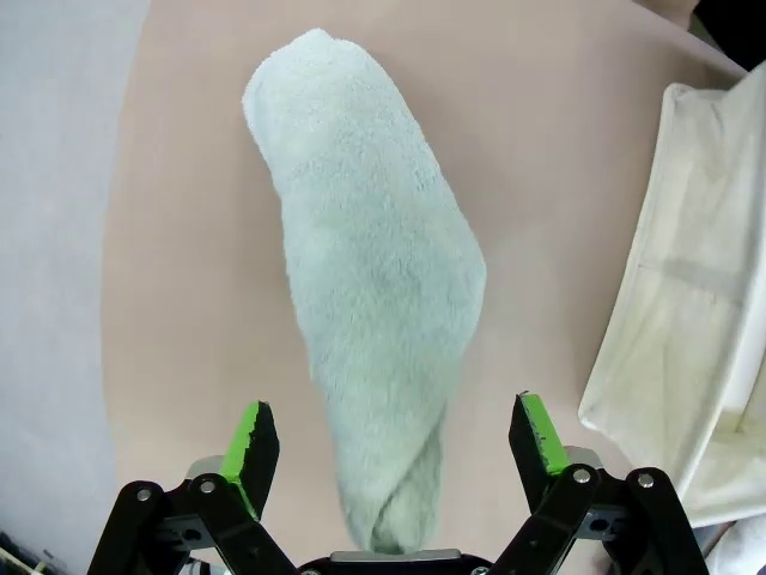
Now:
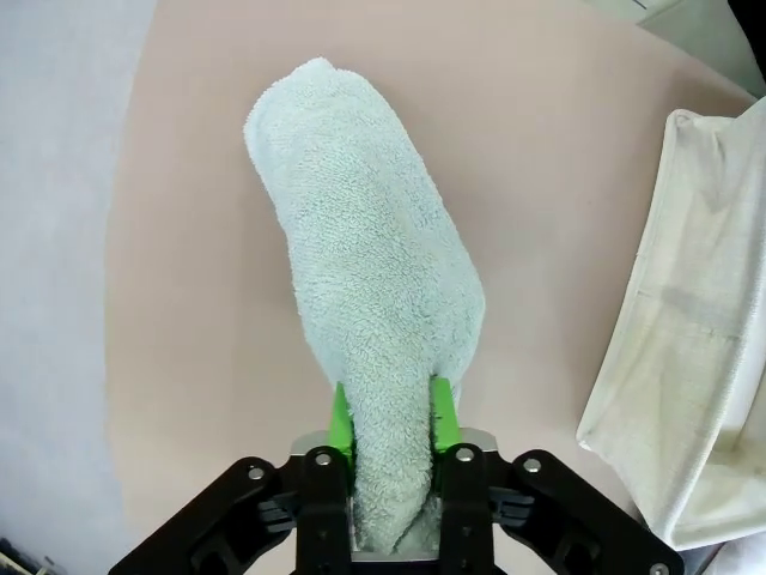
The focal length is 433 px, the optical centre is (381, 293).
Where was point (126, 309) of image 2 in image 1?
[121, 286]
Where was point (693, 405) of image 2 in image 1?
[698, 374]
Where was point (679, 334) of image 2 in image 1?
[681, 304]
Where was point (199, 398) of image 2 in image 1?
[194, 376]
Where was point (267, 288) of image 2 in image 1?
[263, 261]
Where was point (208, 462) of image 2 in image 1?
[204, 443]
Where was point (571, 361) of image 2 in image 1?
[572, 335]
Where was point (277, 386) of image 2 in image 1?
[273, 362]
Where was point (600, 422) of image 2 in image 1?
[602, 398]
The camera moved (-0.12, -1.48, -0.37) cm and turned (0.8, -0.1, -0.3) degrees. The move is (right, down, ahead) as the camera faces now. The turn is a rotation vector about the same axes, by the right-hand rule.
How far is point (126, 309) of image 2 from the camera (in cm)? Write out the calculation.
Match in image 1: (121, 286)
Lens distortion: too large to triangulate
Estimated depth: about 30.1 cm
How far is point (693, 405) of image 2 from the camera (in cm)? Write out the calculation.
Match in image 1: (698, 374)
Lens distortion: too large to triangulate
Estimated depth: about 19.1 cm
